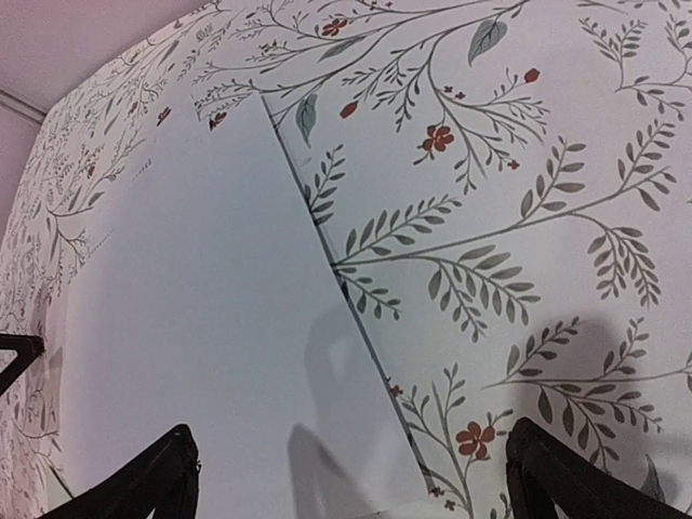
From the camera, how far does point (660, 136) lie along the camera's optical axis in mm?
100

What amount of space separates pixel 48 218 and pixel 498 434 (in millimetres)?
463

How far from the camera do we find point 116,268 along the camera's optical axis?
22.1cm

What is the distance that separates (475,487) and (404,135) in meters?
0.14

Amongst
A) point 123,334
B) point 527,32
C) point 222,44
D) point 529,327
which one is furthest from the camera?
point 222,44

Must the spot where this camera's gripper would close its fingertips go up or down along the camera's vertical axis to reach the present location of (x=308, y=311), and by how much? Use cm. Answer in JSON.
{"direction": "up", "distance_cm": 3.1}

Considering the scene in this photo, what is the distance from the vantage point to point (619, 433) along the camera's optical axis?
87 millimetres

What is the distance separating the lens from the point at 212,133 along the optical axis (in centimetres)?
20.4

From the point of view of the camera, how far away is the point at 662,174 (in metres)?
0.10

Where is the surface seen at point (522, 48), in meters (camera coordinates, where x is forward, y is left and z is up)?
(0.133, -0.077, 0.093)

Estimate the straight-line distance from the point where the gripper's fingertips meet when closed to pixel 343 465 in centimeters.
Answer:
4.0

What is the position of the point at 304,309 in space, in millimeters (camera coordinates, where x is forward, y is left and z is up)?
(147, 17, -21)

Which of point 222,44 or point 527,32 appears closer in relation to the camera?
point 527,32

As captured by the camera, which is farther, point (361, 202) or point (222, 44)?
point (222, 44)

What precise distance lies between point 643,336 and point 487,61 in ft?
0.42

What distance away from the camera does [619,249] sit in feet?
0.33

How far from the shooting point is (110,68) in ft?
1.18

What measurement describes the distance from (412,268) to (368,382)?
44 millimetres

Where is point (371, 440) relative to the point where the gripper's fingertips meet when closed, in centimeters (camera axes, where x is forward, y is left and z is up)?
(2.9, -0.7, -1.3)

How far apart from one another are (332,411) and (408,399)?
30mm

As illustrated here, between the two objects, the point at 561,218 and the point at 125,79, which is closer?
the point at 561,218

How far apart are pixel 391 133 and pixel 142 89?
0.882 feet

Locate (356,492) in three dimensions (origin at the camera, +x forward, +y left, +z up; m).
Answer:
(0.119, -0.003, -0.087)

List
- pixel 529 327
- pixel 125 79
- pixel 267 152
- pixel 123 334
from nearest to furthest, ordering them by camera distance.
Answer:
pixel 529 327, pixel 267 152, pixel 123 334, pixel 125 79

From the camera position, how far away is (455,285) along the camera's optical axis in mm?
124

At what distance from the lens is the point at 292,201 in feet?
0.53

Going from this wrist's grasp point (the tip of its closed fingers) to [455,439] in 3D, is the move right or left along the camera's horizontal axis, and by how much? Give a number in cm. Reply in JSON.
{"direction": "right", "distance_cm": 3.5}
